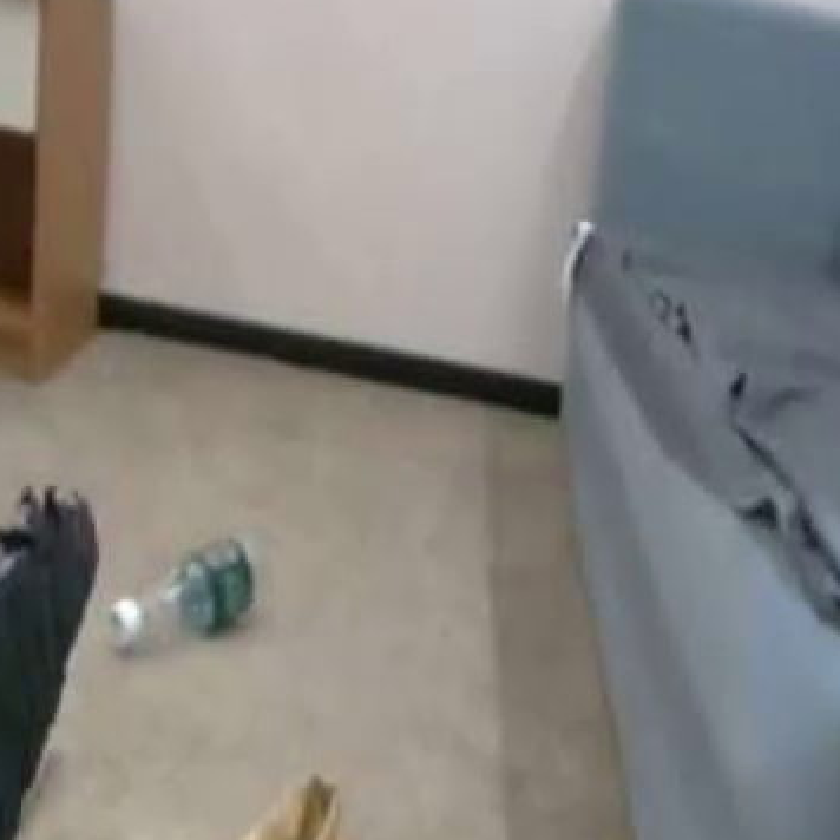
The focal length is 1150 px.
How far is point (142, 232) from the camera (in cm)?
198.8
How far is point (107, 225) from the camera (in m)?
1.985
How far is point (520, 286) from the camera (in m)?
2.011
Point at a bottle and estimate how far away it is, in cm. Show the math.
Pixel: (204, 598)
Endpoints: (111, 641), (250, 571)
Size in the image = √((250 - 111)² + (641 - 571)²) = 156 px
Real size ≈ 14.9 cm
Distance = focal length × real size / size in the image = 1150 × 14.9 / 156 = 109.8 cm
